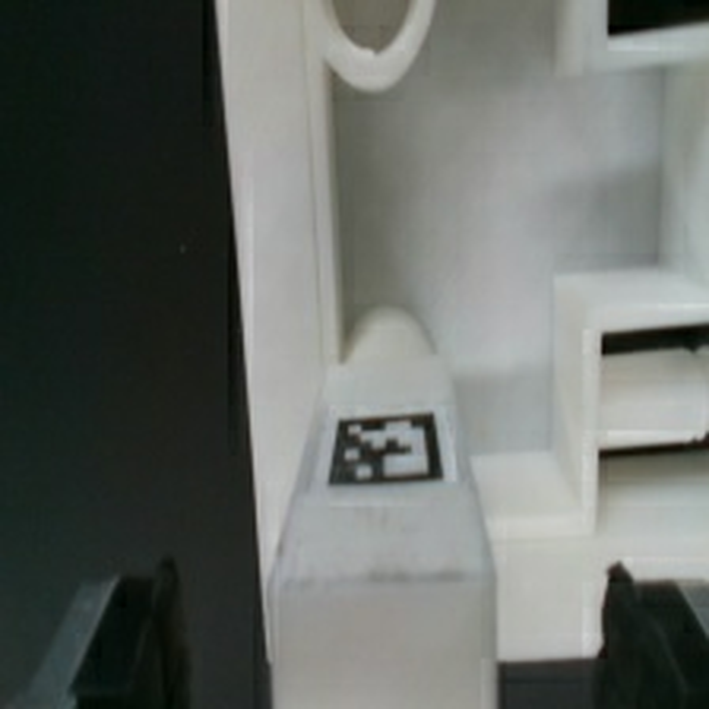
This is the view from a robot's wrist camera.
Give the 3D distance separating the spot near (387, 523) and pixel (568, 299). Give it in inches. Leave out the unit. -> 3.4
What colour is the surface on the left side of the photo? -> Black
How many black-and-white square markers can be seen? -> One
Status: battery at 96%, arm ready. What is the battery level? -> 96%
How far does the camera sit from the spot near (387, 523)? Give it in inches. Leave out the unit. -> 2.9
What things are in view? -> A white block with a square marker, a white frame with a ring and box-shaped openings, and two dark gripper fingers.
